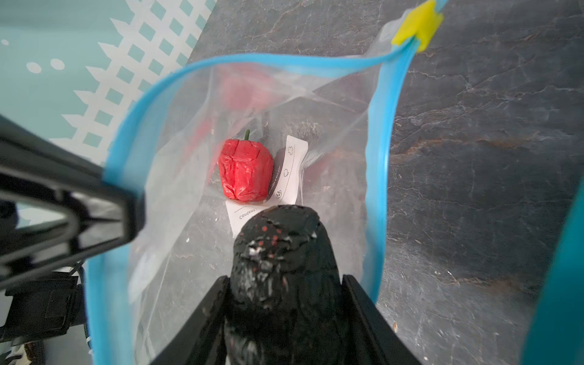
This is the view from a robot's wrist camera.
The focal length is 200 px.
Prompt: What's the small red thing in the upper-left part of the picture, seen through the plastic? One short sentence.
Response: It's a wrinkled red object shaped like a bell pepper, with a green stem.

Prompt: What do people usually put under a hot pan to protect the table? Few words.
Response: A trivet or pot holder

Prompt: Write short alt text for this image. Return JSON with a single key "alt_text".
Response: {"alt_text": "Wrist camera view of a gripper at a clear plastic bag with blue edges, over a dark veined surface"}

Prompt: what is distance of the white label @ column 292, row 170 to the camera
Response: The distance from the camera to the white label @ column 292, row 170 is 262 mm.

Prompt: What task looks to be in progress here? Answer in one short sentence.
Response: The gripper seems to be putting a dark object into a clear bag or taking it out.

